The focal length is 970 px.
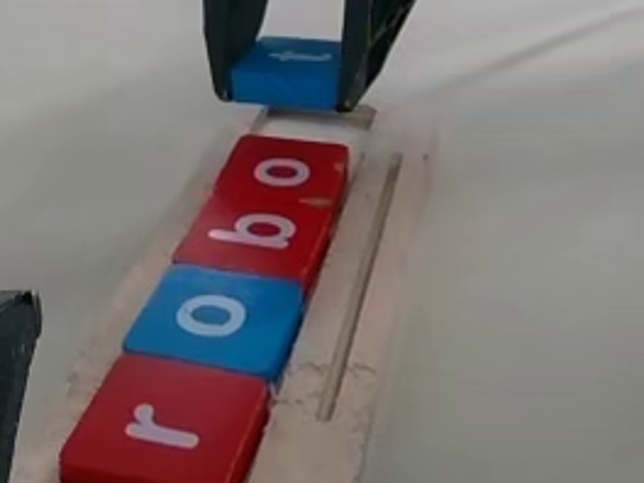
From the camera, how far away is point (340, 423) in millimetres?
204

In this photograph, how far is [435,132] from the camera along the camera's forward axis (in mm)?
334

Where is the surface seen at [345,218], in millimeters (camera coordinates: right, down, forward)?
(6, -6, 275)

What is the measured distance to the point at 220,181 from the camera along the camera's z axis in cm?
27.6

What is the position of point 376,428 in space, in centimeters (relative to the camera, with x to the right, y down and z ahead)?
(1.2, 4.2, 21.5)

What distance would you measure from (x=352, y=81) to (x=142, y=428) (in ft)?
0.409

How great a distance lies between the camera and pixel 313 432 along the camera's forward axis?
0.662 feet

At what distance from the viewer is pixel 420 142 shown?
321 millimetres

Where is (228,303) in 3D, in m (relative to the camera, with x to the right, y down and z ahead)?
(-0.022, 0.015, 0.227)

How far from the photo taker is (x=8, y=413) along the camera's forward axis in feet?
0.309

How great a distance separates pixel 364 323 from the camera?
23.4 centimetres

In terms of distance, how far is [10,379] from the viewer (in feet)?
0.307

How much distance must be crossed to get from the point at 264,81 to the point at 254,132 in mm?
32

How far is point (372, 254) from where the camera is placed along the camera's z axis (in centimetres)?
26.0
